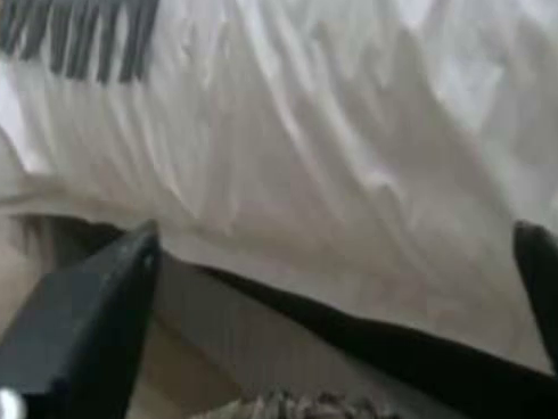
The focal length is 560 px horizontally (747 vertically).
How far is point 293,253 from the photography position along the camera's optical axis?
1.908 ft

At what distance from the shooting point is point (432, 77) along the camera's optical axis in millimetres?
423

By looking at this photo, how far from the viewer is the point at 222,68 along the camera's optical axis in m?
0.601

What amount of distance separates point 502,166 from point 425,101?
0.231 ft

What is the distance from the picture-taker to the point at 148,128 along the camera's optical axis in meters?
0.705

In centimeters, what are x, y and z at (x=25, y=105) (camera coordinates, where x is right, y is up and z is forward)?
(-39.0, 12.1, 88.1)

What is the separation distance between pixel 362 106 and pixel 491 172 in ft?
0.393

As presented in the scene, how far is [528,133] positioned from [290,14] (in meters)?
0.240

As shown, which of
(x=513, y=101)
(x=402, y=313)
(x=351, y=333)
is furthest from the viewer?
(x=351, y=333)

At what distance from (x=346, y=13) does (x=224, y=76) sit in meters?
0.164

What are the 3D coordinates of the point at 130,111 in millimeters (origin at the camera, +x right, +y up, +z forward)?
(-189, 95, 727)

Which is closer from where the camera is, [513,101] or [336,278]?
[513,101]

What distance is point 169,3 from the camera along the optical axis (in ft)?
2.176

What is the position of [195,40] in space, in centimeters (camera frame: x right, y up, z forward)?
(-9.2, 14.1, 63.4)

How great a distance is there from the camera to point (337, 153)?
1.624 feet

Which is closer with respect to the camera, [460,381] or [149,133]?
[460,381]

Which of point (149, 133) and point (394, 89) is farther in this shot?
point (149, 133)

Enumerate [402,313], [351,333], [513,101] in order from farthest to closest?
[351,333] → [402,313] → [513,101]

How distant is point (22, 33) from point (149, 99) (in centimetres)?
32.5

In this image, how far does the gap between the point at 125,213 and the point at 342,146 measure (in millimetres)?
404

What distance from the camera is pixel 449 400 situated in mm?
537

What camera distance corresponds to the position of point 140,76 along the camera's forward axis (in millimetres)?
708

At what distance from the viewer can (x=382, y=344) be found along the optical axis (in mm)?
585
